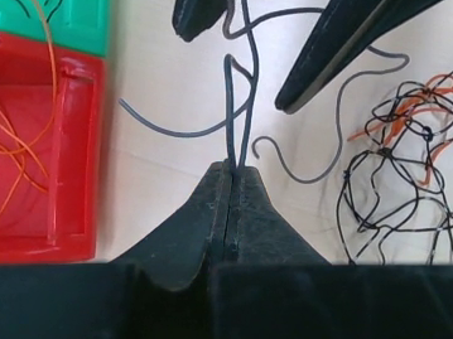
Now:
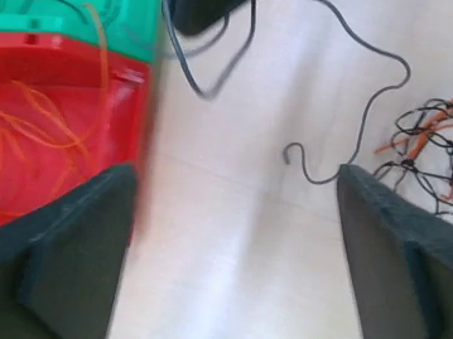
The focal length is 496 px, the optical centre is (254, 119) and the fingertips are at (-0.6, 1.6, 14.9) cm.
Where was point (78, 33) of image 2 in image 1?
[20, 29]
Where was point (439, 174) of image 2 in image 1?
[415, 159]
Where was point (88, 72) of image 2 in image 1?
[35, 69]
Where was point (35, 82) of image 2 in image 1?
out of view
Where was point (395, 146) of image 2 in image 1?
[368, 133]
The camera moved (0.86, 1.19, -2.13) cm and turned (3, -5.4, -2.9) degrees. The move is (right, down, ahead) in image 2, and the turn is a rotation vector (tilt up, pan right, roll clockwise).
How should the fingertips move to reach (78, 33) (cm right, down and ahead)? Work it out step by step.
In image 1: (20, 29)
Lens distortion: small
With the camera's turn undone = (20, 29) rotated by (-3, 5.4, 2.9) degrees = (80, 48)
Disparity in y = 48 - 33 = 15 px
Pixels from centre = 48 - 119 = -71 px
Depth = (focal length × move down - pixels from centre × move ahead) / disparity = (496 × 1.19 - (-71) × (-2.13)) / 15 = (590.24 - 151.23) / 15 = 439.01 / 15 = 29.3 cm
Right of the camera = (x - centre x) × depth / focal length = (78 - 254) × 29.3 / 496 = -10.4 cm
Down from the camera = (y - centre y) × depth / focal length = (33 - 119) × 29.3 / 496 = -5.1 cm
Offset = (right, down, depth) - fingertips = (-10.4, -5.1, 29.3) - (-0.6, 1.6, 14.9) = (-9.8, -6.7, 14.4) cm
Between the fingers? no
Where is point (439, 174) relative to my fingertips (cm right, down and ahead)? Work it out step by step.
In image 1: (415, 159)
Lens distortion: small
With the camera's turn undone = (415, 159) rotated by (-3, 5.4, 2.9) degrees = (467, 197)
Disparity in x = 467 - 439 = 28 px
Pixels from centre = 467 - 254 = 213 px
Depth = (focal length × move right - pixels from centre × move ahead) / disparity = (496 × 0.86 - 213 × (-2.13)) / 28 = (426.56 - (-453.69)) / 28 = 880.25 / 28 = 31.4 cm
Right of the camera = (x - centre x) × depth / focal length = (439 - 254) × 31.4 / 496 = 11.7 cm
Down from the camera = (y - centre y) × depth / focal length = (174 - 119) × 31.4 / 496 = 3.5 cm
Offset = (right, down, depth) - fingertips = (11.7, 3.5, 31.4) - (-0.6, 1.6, 14.9) = (12.3, 1.9, 16.5) cm
Between the fingers? no
